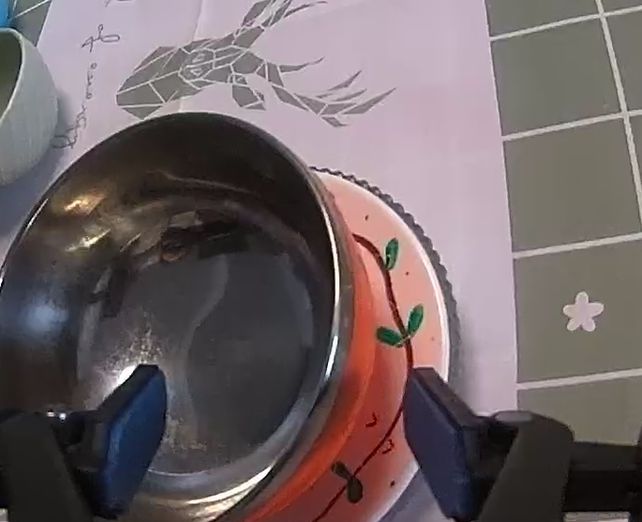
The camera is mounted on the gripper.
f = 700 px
Find the depth of the spot at pixel (379, 26). Tell me briefly.
=> The spot at pixel (379, 26) has a depth from the camera of 303 mm.
Give the depth of the spot at pixel (23, 515) relative to the camera. Tell me briefly.
=> In camera coordinates, the spot at pixel (23, 515) has a depth of 68 mm.
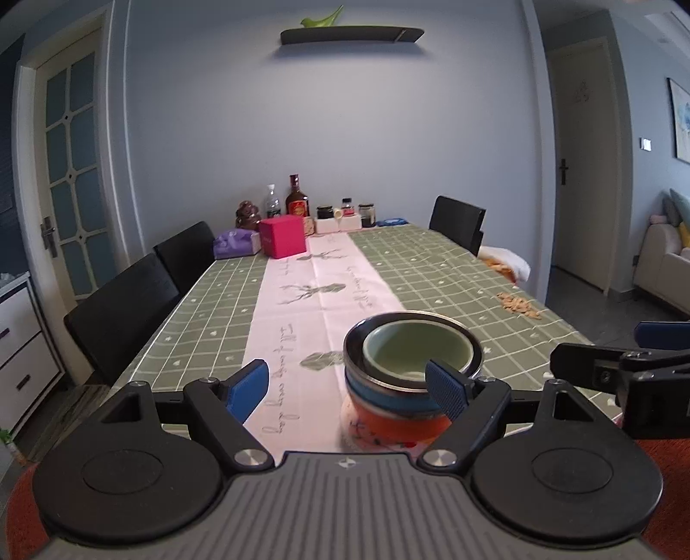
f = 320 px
Find the depth of the spot at pixel (210, 411). Tell me briefly.
=> The spot at pixel (210, 411) has a depth from the camera of 77 mm.
Give the depth of the spot at pixel (474, 64) relative to the camera. Tell me briefly.
=> In camera coordinates, the spot at pixel (474, 64) has a depth of 1181 mm.
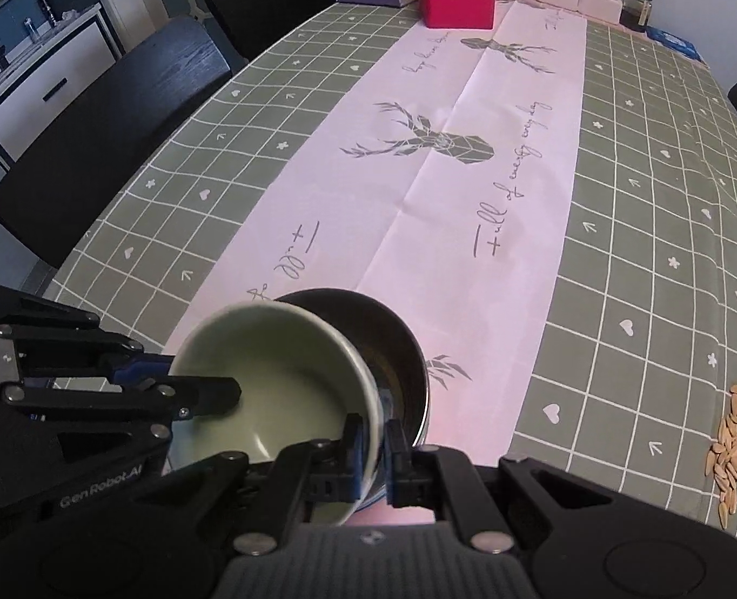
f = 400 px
Find the depth of the spot at pixel (538, 385). Tell me briefly.
=> The spot at pixel (538, 385) has a depth from the camera of 281 mm.
Give the depth of the spot at pixel (456, 230) relative to the camera. Tell me briefly.
=> In camera coordinates, the spot at pixel (456, 230) has a depth of 355 mm.
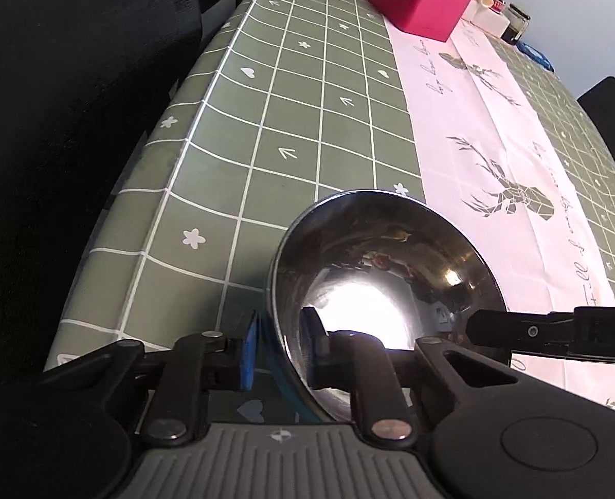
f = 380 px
Find the depth of the spot at pixel (265, 217). Tell me briefly.
=> The spot at pixel (265, 217) has a depth from the camera of 248 mm.
Give the depth of the spot at pixel (139, 63) relative to the camera. Tell me briefly.
=> In camera coordinates, the spot at pixel (139, 63) has a depth of 266 mm.
